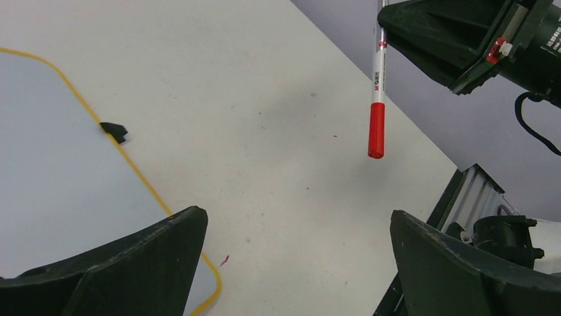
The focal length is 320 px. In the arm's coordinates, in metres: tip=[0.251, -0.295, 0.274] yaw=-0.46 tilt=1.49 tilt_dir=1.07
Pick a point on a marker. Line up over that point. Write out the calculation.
Marker: at (376, 123)
Going straight down, the gripper lands at: (206, 305)
Gap right in the picture ≈ 0.068 m
Gap up in the picture ≈ 0.099 m
Picture right, in the arm's axes = (cos(yaw), sin(yaw)) = (cos(-0.46), sin(-0.46)) = (0.896, -0.444)
Picture up, in the arm's axes = (-sin(yaw), cos(yaw)) = (0.444, 0.896)
Move = gap right × picture right + gap up × picture up = 0.068 × (0.896, -0.444) + 0.099 × (0.444, 0.896) = (0.105, 0.059) m
Goal = tip + move = (0.251, -0.295) + (0.105, 0.059) = (0.356, -0.236) m
Distance to move = √(0.105² + 0.059²) = 0.120 m
Lined up already (within 0.02 m)? 0.120 ≥ 0.02, so no
